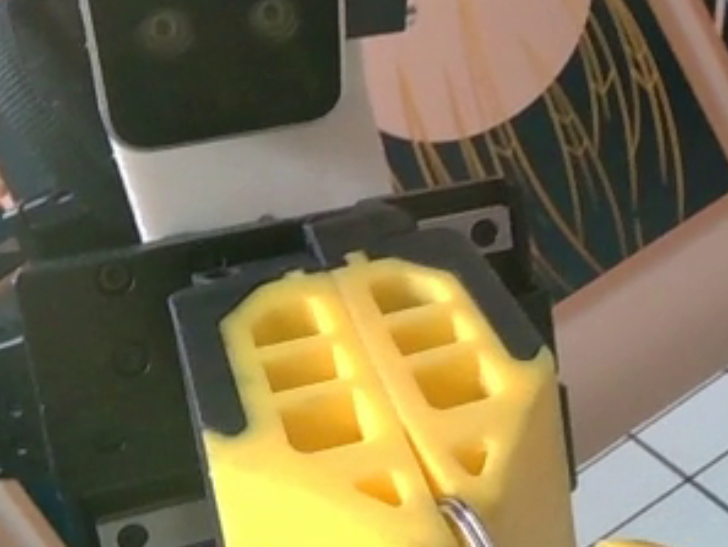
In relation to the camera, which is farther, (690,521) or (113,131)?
(690,521)

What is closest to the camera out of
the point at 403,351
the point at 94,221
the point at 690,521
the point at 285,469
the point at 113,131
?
the point at 285,469

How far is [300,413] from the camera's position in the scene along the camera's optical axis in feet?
0.438

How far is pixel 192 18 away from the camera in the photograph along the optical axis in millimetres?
161

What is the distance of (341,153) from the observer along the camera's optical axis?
0.612 feet

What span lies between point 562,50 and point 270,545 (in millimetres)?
747

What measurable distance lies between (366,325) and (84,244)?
13.2cm

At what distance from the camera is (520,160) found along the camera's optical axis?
0.835 metres

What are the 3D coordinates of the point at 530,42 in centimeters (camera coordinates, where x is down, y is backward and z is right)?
(-19.5, -80.8, 14.2)

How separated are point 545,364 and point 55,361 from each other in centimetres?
8.7

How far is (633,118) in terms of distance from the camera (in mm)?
831

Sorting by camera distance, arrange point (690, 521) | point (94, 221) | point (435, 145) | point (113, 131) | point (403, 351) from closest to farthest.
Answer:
point (403, 351)
point (113, 131)
point (94, 221)
point (690, 521)
point (435, 145)

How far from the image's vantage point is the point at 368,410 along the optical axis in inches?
5.20

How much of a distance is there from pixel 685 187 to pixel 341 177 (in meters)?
0.722

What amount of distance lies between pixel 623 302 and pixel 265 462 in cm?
77.1

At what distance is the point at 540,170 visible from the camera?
826 mm

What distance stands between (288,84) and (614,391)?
0.753 metres

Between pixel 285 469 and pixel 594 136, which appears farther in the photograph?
pixel 594 136

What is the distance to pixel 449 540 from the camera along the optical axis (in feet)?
0.371

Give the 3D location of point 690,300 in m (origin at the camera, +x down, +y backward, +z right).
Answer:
(0.024, -0.863, 0.295)

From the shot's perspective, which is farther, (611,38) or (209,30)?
(611,38)

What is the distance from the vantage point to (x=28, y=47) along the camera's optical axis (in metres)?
0.233

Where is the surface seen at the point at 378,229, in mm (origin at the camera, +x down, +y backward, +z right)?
(-8, -175, 3)
